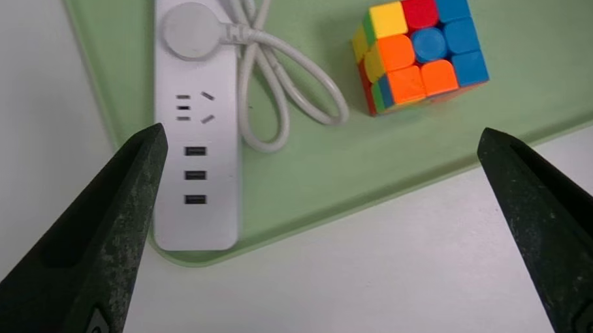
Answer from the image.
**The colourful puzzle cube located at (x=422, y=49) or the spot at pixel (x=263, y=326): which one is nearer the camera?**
the colourful puzzle cube located at (x=422, y=49)

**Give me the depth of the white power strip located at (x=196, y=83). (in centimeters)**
24.5cm

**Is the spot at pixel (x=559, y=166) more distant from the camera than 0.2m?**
yes

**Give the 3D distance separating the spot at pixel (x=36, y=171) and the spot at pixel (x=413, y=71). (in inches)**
9.6in

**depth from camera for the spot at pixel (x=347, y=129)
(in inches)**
11.0in

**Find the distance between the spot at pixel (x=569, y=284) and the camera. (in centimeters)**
8.6cm

